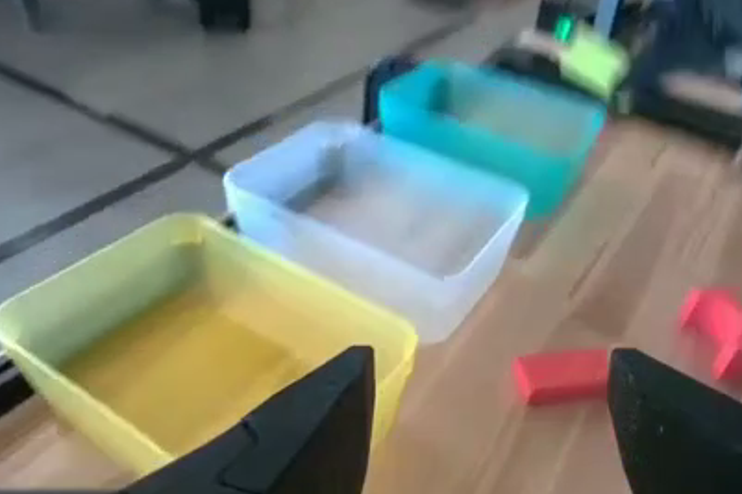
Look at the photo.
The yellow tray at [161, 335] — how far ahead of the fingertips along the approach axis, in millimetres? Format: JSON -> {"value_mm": 238}
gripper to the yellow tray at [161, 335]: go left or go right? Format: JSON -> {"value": "left"}
